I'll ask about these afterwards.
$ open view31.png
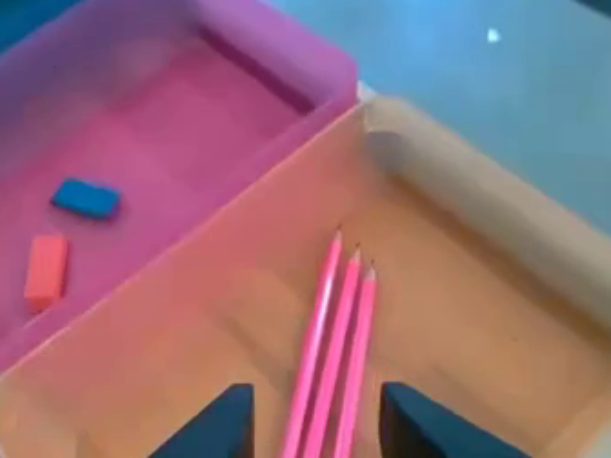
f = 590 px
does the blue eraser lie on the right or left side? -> left
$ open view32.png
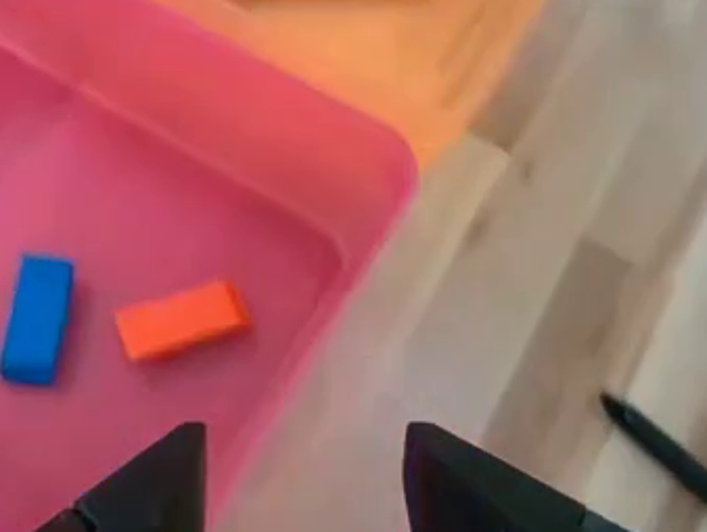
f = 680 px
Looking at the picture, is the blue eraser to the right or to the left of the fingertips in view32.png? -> left
